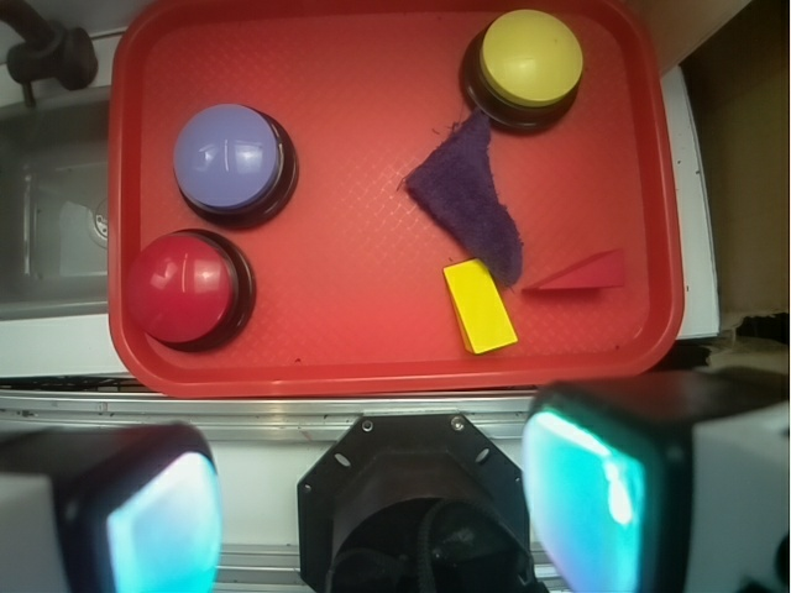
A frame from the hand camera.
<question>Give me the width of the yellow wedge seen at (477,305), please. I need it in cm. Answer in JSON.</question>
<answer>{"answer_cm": 3.2}</answer>
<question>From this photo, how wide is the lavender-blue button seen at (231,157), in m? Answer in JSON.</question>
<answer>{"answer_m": 0.072}</answer>
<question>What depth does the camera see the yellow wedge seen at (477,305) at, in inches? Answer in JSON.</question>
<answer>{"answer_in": 10.9}</answer>
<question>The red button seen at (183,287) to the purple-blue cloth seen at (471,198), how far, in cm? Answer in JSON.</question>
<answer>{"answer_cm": 19.7}</answer>
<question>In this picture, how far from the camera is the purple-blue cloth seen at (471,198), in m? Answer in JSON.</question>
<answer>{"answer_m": 0.276}</answer>
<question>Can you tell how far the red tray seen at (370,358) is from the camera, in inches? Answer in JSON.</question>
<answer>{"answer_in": 11.3}</answer>
